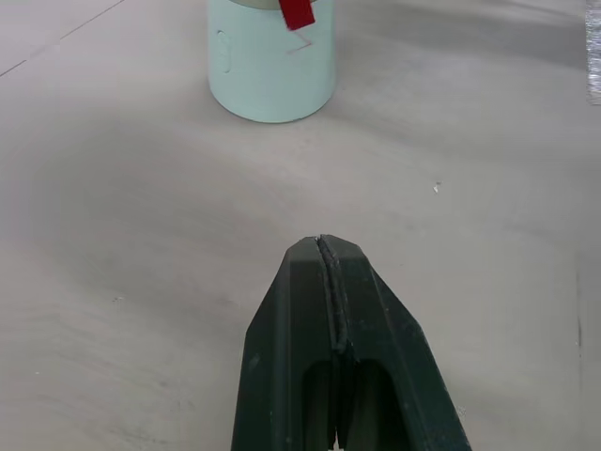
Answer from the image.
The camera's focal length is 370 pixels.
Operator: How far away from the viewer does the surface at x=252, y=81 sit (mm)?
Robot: 200 millimetres
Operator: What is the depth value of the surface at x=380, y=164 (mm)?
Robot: 200 millimetres
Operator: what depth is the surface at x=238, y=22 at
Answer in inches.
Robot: 7.1 inches
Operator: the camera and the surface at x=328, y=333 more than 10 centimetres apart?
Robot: no
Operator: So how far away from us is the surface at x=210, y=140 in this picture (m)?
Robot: 0.207 metres
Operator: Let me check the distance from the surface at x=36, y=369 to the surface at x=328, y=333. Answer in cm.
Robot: 12.8 centimetres
